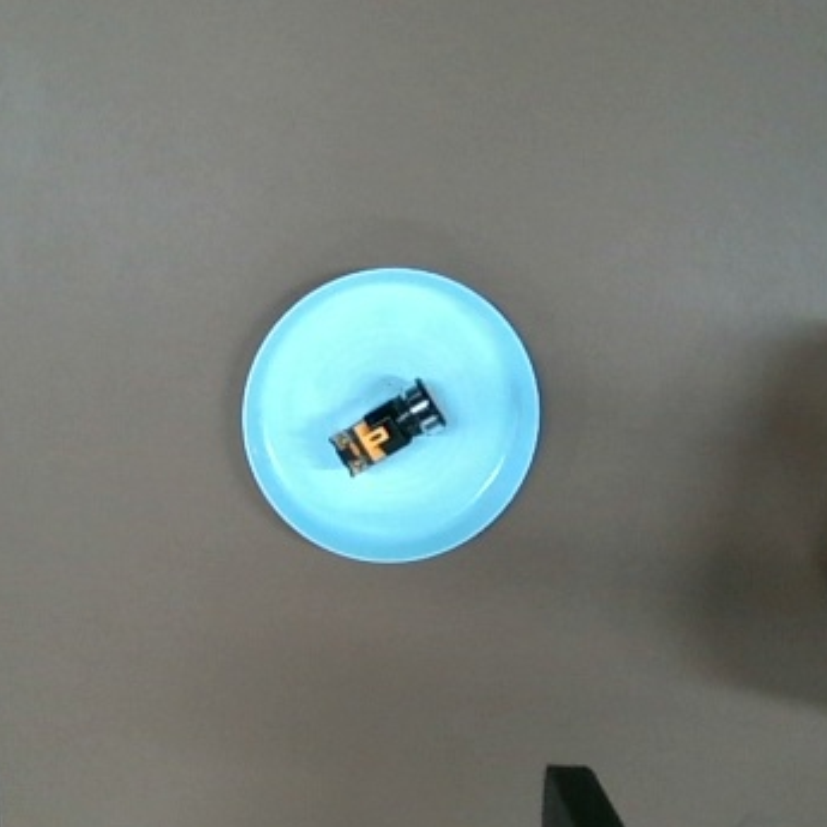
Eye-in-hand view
1. Edge to edge, how wide is the blue plate seen at (372, 334)?
18.6 cm
